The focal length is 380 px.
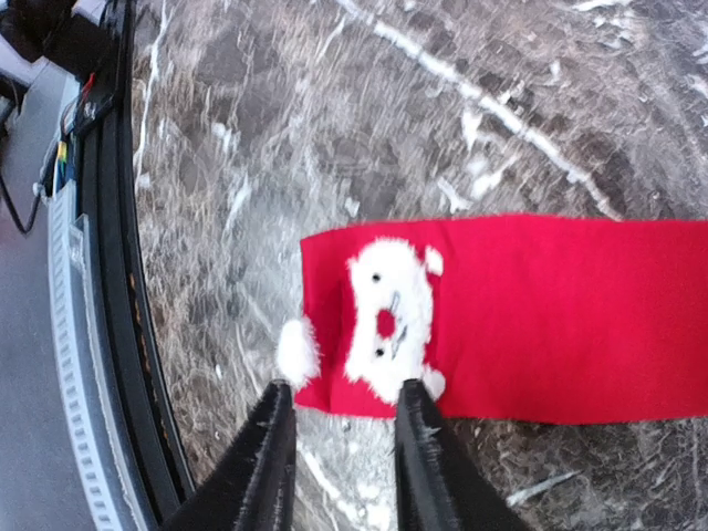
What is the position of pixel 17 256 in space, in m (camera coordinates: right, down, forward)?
(-0.351, -0.011, 0.304)

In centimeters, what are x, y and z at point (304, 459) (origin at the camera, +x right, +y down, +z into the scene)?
(-1.7, 8.7, 15.5)

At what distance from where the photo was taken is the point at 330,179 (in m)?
0.178

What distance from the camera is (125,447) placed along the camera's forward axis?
0.642 ft

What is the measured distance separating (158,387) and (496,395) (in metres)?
0.178

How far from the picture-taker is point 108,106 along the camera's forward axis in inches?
10.68

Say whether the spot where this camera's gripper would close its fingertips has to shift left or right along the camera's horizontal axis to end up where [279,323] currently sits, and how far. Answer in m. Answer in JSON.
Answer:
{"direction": "left", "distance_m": 0.031}

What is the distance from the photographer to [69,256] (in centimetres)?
25.2

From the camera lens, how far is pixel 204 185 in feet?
0.687

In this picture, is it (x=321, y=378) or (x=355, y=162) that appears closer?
(x=321, y=378)

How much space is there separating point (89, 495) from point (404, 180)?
300 millimetres

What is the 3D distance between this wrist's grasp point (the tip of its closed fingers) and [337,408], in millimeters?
69

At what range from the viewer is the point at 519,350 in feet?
0.404

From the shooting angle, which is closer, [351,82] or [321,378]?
[321,378]

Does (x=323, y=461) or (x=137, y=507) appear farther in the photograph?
(x=137, y=507)

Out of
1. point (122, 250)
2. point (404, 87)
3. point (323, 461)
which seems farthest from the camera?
point (122, 250)

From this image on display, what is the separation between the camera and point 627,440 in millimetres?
108

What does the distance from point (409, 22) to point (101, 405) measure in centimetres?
30.6

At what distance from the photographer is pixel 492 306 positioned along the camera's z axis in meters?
0.131

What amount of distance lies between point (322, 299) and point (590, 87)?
0.158 m

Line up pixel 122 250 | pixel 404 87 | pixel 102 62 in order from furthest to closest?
1. pixel 102 62
2. pixel 122 250
3. pixel 404 87

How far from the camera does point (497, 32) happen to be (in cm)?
16.1

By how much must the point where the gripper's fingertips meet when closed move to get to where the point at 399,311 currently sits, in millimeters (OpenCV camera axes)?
(21, -13, 64)

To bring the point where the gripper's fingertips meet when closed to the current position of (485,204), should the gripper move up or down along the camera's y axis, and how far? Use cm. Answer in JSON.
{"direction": "up", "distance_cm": 5.6}

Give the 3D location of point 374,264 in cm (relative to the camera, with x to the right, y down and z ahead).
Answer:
(1.3, -0.1, 15.3)

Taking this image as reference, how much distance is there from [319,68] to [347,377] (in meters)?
0.166

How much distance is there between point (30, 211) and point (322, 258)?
36.0cm
